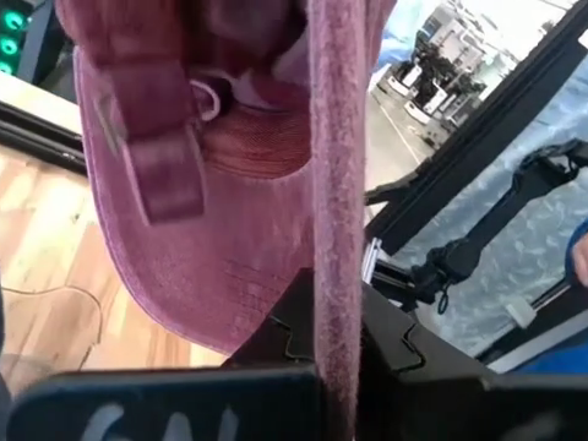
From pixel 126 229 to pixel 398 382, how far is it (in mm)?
135

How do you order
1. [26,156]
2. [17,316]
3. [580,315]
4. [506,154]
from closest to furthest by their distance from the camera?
1. [17,316]
2. [26,156]
3. [580,315]
4. [506,154]

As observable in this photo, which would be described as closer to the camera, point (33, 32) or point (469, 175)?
point (33, 32)

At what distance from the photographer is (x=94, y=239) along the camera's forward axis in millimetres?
550

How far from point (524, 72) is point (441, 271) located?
1.519 ft

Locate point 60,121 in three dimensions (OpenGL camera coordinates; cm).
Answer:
(-39.0, 16.5, -66.9)

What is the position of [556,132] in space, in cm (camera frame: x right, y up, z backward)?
(152.2, 50.7, -224.8)

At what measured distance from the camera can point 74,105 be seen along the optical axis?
0.72 meters

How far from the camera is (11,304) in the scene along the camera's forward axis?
426mm

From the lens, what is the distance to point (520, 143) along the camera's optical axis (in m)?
2.36

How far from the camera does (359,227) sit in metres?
0.07

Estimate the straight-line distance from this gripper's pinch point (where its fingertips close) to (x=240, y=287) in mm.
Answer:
61

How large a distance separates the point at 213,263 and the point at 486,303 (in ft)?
8.56

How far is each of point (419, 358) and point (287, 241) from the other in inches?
3.69

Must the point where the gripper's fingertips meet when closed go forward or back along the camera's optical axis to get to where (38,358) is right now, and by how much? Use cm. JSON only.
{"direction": "forward", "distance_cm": 29.5}

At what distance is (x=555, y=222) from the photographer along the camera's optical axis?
2.20 m

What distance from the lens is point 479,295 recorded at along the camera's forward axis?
97.12 inches

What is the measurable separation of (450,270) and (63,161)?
783 millimetres

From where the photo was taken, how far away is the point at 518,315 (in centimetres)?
143.7

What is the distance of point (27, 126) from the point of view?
23.82 inches

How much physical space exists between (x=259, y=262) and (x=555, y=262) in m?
2.49

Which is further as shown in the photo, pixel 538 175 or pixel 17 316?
pixel 538 175

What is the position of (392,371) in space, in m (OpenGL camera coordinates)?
(0.015, -0.024, -0.061)

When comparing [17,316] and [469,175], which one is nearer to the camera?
[17,316]

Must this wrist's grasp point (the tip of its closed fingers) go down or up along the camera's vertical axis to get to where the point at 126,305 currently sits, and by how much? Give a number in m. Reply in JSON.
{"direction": "down", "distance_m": 0.088}

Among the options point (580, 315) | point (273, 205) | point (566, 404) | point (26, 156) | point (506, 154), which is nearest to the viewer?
point (566, 404)

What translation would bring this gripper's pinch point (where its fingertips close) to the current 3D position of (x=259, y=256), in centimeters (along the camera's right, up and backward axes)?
(-2.6, 0.6, -4.9)
